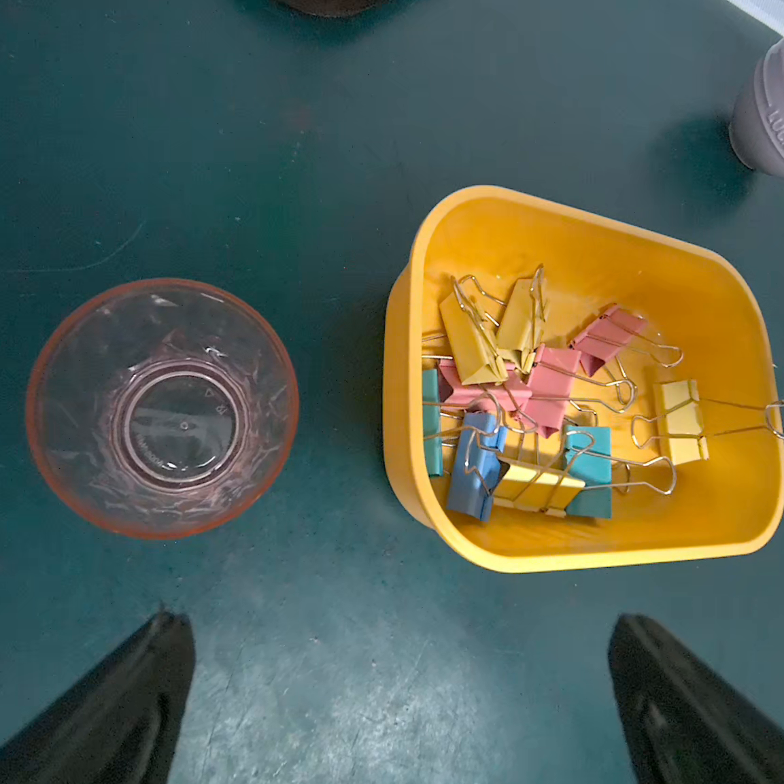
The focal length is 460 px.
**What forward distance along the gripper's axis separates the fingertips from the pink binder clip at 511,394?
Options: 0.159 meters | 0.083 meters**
0.159 meters

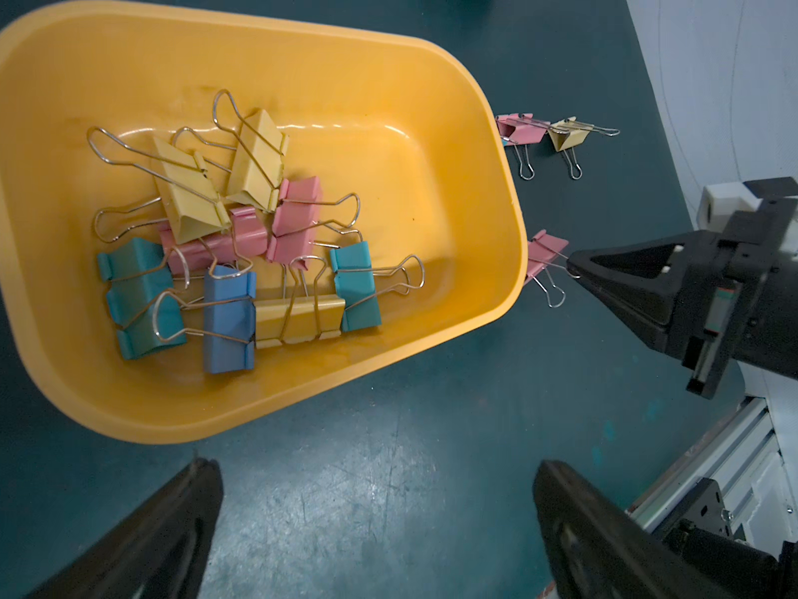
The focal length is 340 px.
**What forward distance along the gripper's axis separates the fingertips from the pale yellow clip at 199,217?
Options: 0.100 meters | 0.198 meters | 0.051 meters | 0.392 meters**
0.100 meters

